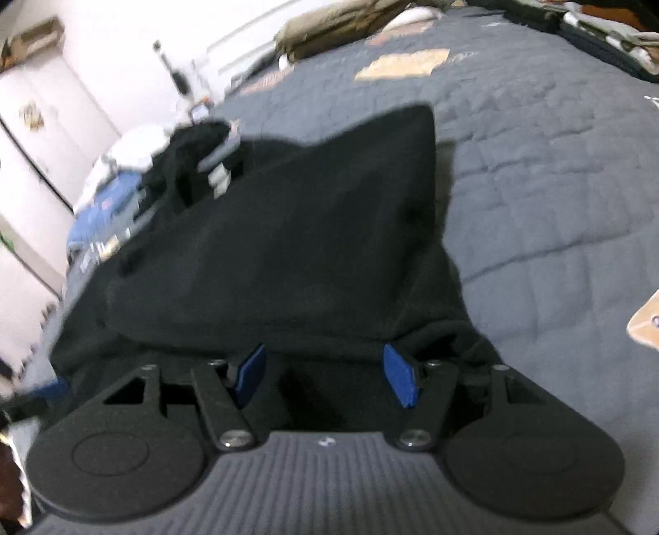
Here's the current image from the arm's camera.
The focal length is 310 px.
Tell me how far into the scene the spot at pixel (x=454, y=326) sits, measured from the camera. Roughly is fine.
I'd estimate 13 centimeters.
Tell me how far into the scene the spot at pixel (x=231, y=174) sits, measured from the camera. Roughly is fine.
I'd estimate 40 centimeters.
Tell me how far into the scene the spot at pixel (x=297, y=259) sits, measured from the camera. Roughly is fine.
I'd estimate 21 centimeters.
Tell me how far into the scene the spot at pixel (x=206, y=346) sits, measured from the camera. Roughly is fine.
I'd estimate 20 centimeters.
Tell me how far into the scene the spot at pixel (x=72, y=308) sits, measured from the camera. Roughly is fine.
I'd estimate 37 centimeters.
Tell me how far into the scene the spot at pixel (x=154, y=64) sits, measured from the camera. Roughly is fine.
I'd estimate 139 centimeters.
